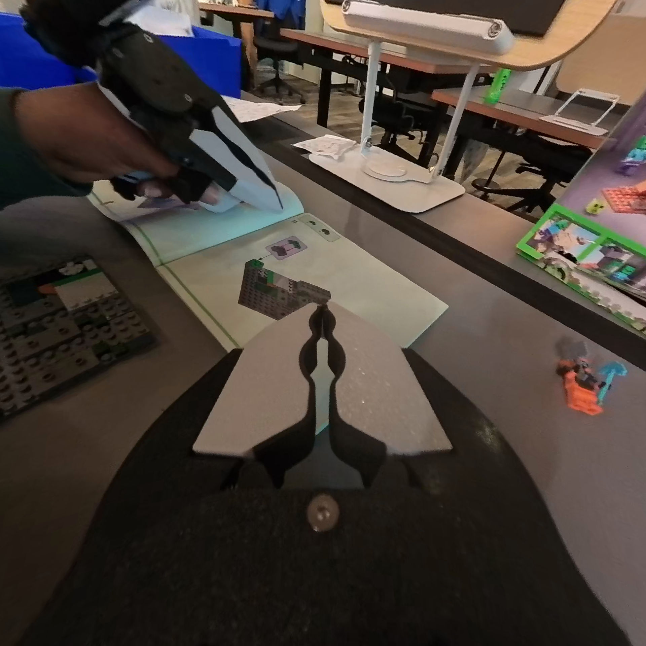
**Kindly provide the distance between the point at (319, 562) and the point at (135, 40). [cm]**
29.3 centimetres

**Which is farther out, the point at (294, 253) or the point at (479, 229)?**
The point at (479, 229)

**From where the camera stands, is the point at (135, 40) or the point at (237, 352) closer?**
The point at (237, 352)

